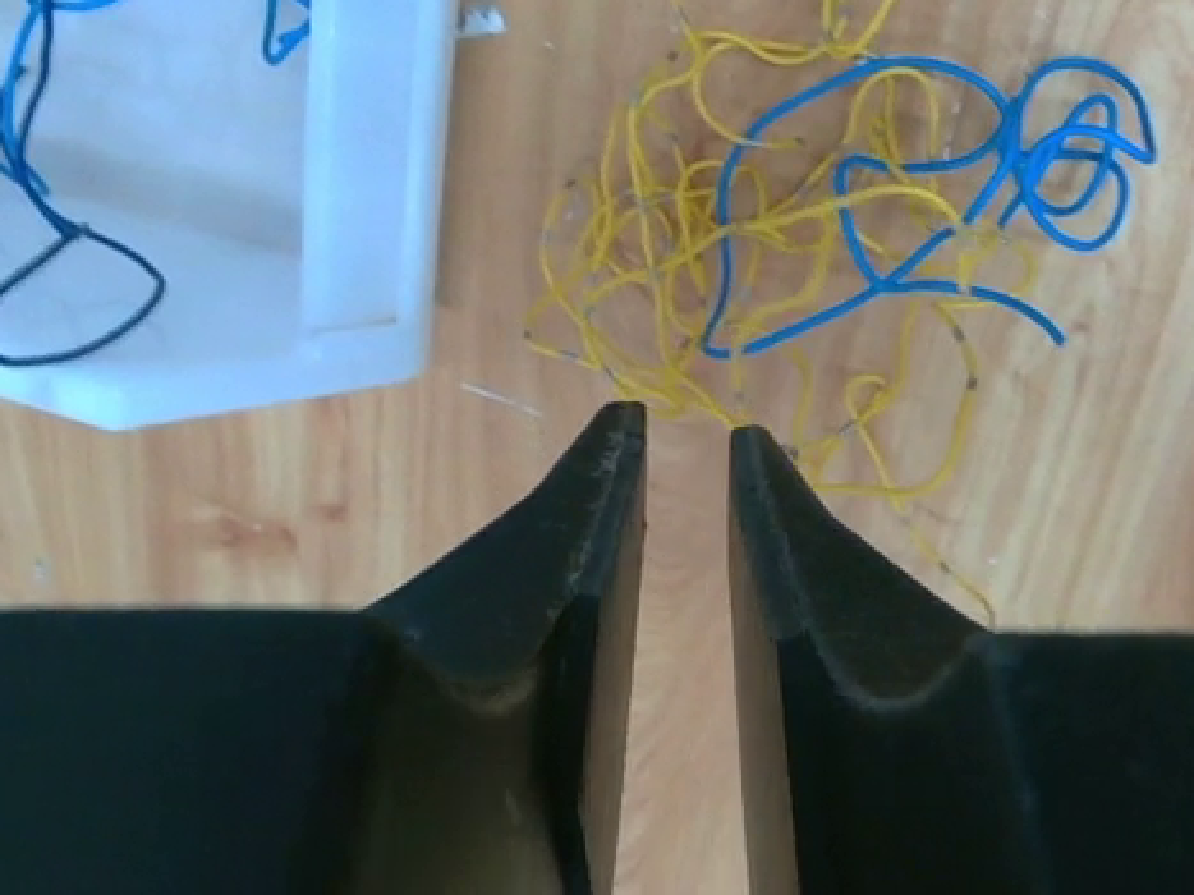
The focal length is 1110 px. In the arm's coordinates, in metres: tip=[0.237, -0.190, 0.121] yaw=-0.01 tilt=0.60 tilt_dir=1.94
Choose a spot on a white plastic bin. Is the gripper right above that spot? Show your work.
White plastic bin: at (251, 170)
Spot straight below the gripper: (810, 233)
Offset right in the image ≈ -0.138 m
Offset up in the image ≈ 0.008 m
Image right, in the arm's axes = (cos(yaw), sin(yaw)) = (cos(-0.01), sin(-0.01)) = (1.000, -0.010)
Image up, in the arm's axes = (-sin(yaw), cos(yaw)) = (0.010, 1.000)
Move = offset right · image right + offset up · image up = -0.138 · (1.000, -0.010) + 0.008 · (0.010, 1.000) = (-0.138, 0.009) m
New position = tip + move = (0.237, -0.190) + (-0.138, 0.009) = (0.099, -0.181) m
Distance to move = √((-0.138)² + 0.009²) = 0.138 m
Lined up (within 0.02 m)? 0.138 ≥ 0.02, so no
